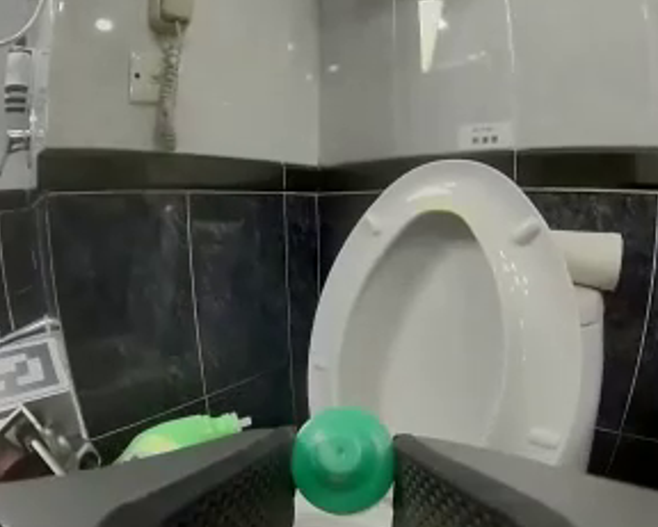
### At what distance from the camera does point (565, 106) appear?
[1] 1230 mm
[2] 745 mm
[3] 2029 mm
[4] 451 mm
4

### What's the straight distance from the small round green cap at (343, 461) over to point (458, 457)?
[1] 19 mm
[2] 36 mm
2

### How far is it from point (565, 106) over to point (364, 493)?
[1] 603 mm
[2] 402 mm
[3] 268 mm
1

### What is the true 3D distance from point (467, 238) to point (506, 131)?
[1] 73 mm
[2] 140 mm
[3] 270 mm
3

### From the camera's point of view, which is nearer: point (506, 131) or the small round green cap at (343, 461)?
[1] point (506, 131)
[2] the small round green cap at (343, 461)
2

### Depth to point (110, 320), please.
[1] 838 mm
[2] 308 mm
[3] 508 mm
3

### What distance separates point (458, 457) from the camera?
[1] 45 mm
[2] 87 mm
2

